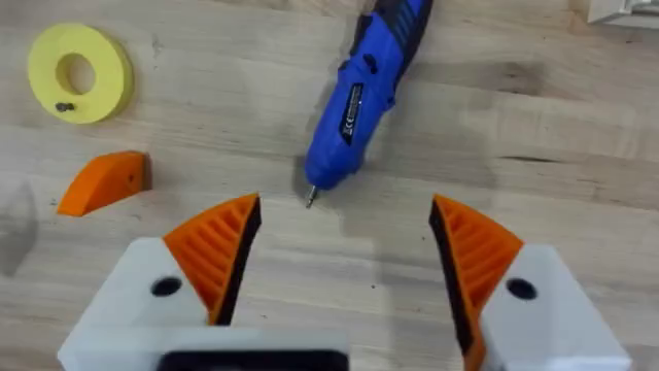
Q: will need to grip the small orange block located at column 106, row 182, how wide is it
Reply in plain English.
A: Around 4.1 cm, I'd say.
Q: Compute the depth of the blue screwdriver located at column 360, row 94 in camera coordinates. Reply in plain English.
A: Around 31.2 cm.
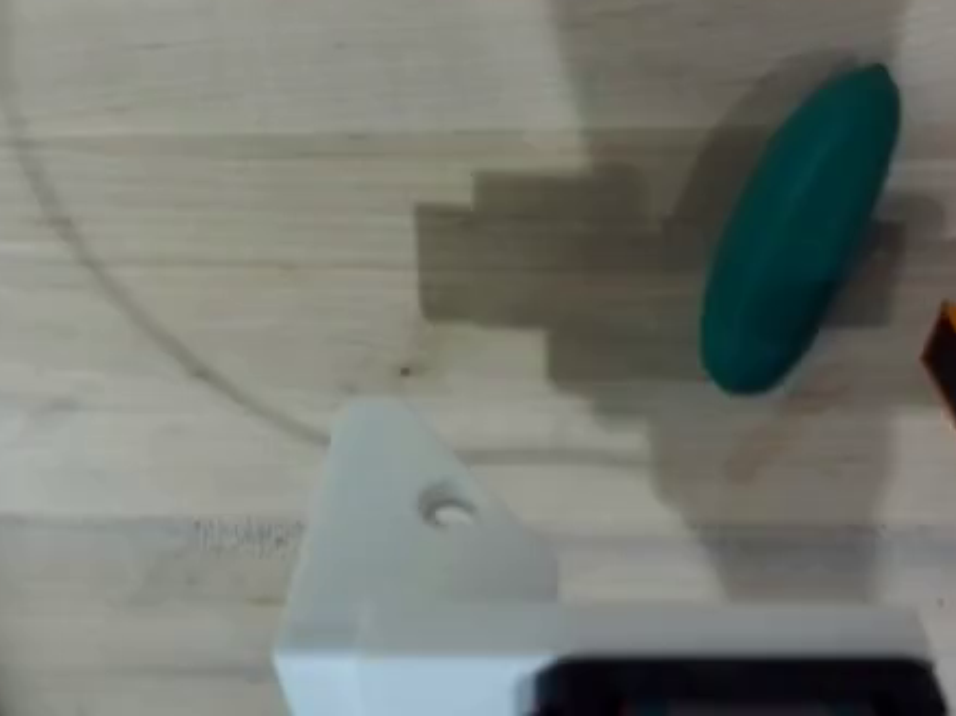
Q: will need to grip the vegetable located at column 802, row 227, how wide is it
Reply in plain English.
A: Around 3.3 cm, I'd say.
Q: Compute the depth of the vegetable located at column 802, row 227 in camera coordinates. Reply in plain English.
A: Around 18.7 cm.
